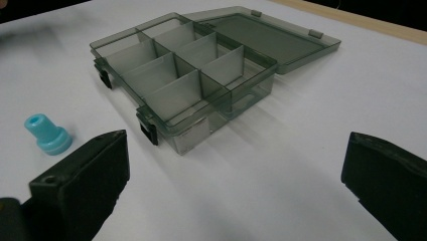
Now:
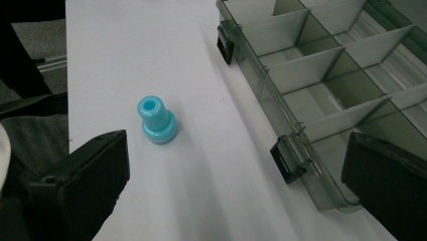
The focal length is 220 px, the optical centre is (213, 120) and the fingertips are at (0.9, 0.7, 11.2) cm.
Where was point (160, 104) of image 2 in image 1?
[44, 117]
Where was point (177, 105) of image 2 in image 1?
[71, 125]
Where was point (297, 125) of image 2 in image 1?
[140, 99]
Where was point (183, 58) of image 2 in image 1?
[76, 95]
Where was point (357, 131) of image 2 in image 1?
[204, 102]
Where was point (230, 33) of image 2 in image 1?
[101, 65]
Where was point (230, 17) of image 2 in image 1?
[98, 55]
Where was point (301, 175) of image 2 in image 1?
[155, 131]
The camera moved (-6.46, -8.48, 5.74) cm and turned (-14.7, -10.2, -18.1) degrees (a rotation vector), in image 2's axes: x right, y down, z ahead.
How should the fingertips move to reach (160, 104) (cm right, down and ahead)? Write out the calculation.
In image 1: (44, 117)
Lens distortion: small
Without the rotation = (44, 117) rotated by (14.7, 10.2, 18.1) degrees = (108, 18)
Disparity in y = 18 − 104 = -86 px
Pixels from centre = 18 − 120 = -102 px
Depth = (focal length × move down − pixels from centre × move ahead) / disparity = (220 × (-8.48) − (-102) × 5.74) / (-86) = (-1865.6 − (-585.48)) / (-86) = -1280.12 / (-86) = 14.9 cm
Right of the camera = (x − centre x) × depth / focal length = (160 − 213) × 14.9 / 220 = -3.6 cm
Down from the camera = (y − centre y) × depth / focal length = (104 − 120) × 14.9 / 220 = -1.1 cm
Offset = (right, down, depth) − fingertips = (-3.6, -1.1, 14.9) − (0.9, 0.7, 11.2) = (-4.5, -1.8, 3.7) cm
Between the fingers? no
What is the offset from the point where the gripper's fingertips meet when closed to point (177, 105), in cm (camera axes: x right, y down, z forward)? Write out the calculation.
In image 1: (71, 125)
Lens distortion: small
Without the rotation = (71, 125) rotated by (14.7, 10.2, 18.1) degrees = (129, 33)
Disparity in y = 33 − 105 = -72 px
Pixels from centre = 33 − 120 = -87 px
Depth = (focal length × move down − pixels from centre × move ahead) / disparity = (220 × (-8.48) − (-87) × 5.74) / (-72) = (-1865.6 − (-499.38)) / (-72) = -1366.22 / (-72) = 19.0 cm
Right of the camera = (x − centre x) × depth / focal length = (177 − 213) × 19.0 / 220 = -3.1 cm
Down from the camera = (y − centre y) × depth / focal length = (105 − 120) × 19.0 / 220 = -1.3 cm
Offset = (right, down, depth) − fingertips = (-3.1, -1.3, 19.0) − (0.9, 0.7, 11.2) = (-4.0, -2.0, 7.8) cm
Between the fingers? no
